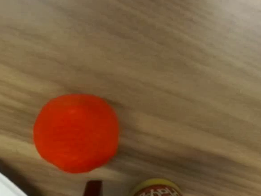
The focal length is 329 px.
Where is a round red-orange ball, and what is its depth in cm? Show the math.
Location: (76, 133)
Endpoints: (33, 133), (119, 133)
Size in pixels = 119 - 33 = 86 px
Real size ≈ 4.4 cm
Depth = focal length * real size / size in pixels = 329 * 4.4 / 86 = 16.8 cm
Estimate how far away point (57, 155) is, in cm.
16.3
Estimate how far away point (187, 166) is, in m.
0.215
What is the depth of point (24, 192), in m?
0.217
